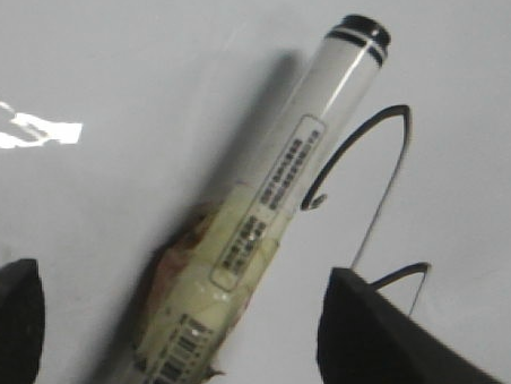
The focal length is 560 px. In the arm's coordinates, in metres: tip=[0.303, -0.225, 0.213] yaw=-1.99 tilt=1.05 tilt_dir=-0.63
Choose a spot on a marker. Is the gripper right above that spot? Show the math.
Marker: pixel (286, 179)
Going straight down, the gripper lands at: (179, 307)
Offset right in the image ≈ 0.017 m
Offset up in the image ≈ 0.024 m
Image right, in the arm's axes = (cos(yaw), sin(yaw)) = (cos(-1.99), sin(-1.99)) = (-0.407, -0.913)
Image up, in the arm's axes = (-sin(yaw), cos(yaw)) = (0.913, -0.407)
Move = offset right × image right + offset up × image up = 0.017 × (-0.407, -0.913) + 0.024 × (0.913, -0.407) = (0.015, -0.025) m
New position = tip + move = (0.303, -0.225) + (0.015, -0.025) = (0.318, -0.250) m
Length of the move = √(0.015² + (-0.025)²) = 0.029 m
Lined up (within 0.02 m)? 0.029 ≥ 0.02, so no
